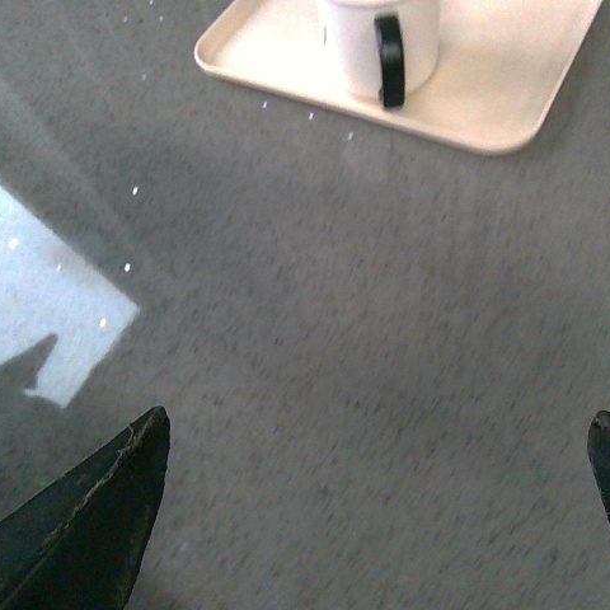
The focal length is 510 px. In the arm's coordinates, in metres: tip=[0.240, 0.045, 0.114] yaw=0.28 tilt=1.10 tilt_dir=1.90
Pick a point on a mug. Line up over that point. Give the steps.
Mug: at (381, 43)
Spot straight below the gripper: (385, 552)
Offset right in the picture ≈ 0.010 m
Offset up in the picture ≈ 0.287 m
Picture right, in the arm's axes = (cos(yaw), sin(yaw)) = (cos(0.28), sin(0.28)) = (0.961, 0.276)
Picture up, in the arm's axes = (-sin(yaw), cos(yaw)) = (-0.276, 0.961)
Move = offset right * picture right + offset up * picture up = 0.010 * (0.961, 0.276) + 0.287 * (-0.276, 0.961) = (-0.070, 0.279) m
Goal = tip + move = (0.240, 0.045) + (-0.070, 0.279) = (0.170, 0.324) m
Length of the move = sqrt((-0.070)^2 + 0.279^2) = 0.288 m
Lined up before the move (within 0.02 m)? 0.288 >= 0.02, so no
